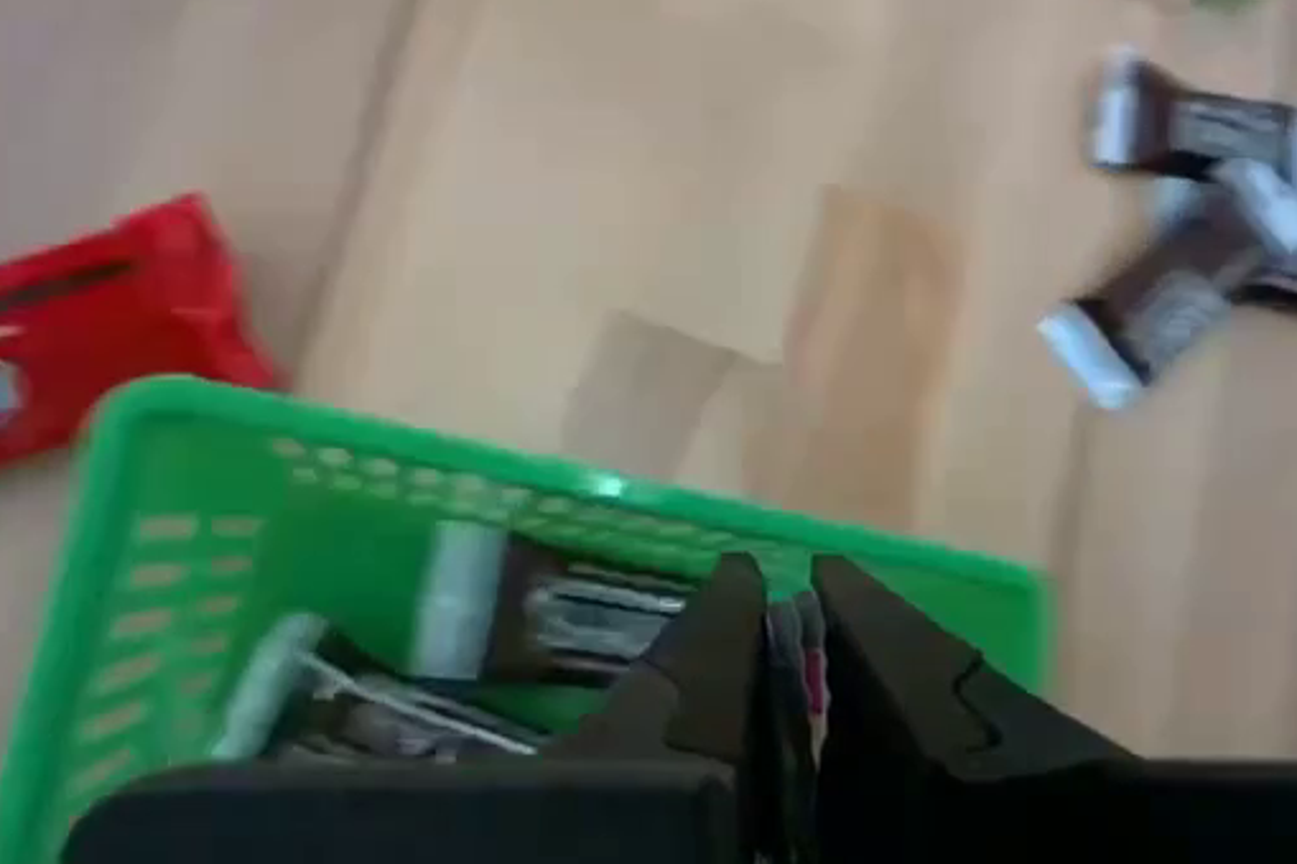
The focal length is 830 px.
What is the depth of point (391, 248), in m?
0.17
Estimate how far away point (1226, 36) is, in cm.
24.6
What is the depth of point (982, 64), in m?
0.22
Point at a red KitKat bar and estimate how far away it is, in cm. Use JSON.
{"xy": [19, 337], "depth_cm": 13.7}
